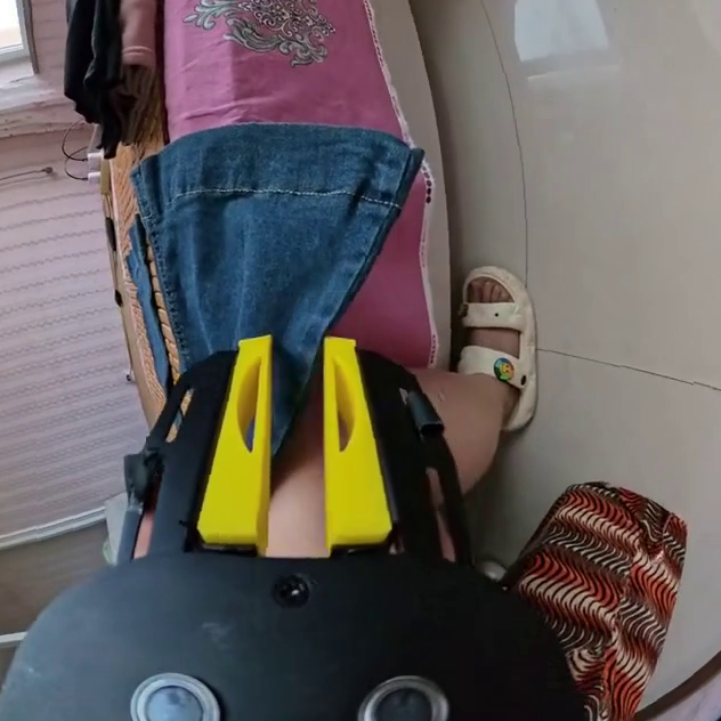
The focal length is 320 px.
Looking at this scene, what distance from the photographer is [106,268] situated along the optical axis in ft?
5.561

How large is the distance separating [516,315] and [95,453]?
2.779m

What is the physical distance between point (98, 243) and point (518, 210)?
240.0cm

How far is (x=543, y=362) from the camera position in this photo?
2.043 feet

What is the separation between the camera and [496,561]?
824 mm

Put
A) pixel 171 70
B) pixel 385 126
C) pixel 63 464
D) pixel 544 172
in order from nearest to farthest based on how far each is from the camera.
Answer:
pixel 171 70 < pixel 385 126 < pixel 544 172 < pixel 63 464

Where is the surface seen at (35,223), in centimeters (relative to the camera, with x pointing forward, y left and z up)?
(124.4, 208.5, 89.5)

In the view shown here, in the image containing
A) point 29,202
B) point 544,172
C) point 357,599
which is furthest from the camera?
point 29,202

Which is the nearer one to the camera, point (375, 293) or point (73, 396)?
point (375, 293)

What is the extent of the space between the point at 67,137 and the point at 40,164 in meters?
0.275

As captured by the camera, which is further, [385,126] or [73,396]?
[73,396]

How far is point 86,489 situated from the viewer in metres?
1.840

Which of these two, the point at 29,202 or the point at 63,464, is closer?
the point at 29,202

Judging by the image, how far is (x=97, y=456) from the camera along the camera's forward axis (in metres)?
1.885

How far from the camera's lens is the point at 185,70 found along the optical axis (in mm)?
196

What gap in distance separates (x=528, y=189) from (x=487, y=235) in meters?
0.130

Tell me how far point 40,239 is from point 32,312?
509mm

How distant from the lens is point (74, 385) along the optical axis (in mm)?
1682

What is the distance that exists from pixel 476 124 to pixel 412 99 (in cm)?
19.1

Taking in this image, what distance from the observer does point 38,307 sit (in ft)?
4.575

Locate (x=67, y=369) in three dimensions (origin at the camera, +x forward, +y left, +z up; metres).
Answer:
(1.627, 2.027, -0.098)

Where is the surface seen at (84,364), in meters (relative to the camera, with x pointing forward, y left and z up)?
(1.719, 1.935, -0.061)

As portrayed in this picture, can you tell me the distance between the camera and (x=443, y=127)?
592 millimetres
